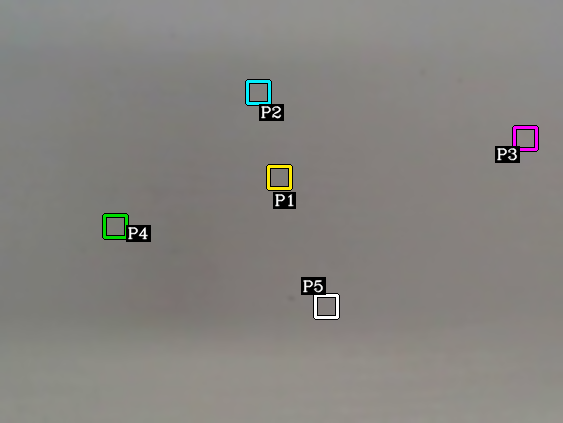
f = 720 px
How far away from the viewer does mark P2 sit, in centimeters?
24.2
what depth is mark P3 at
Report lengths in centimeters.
24.3
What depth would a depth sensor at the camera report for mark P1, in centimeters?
23.4
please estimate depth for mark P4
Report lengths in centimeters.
22.7
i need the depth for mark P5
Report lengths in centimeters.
22.4
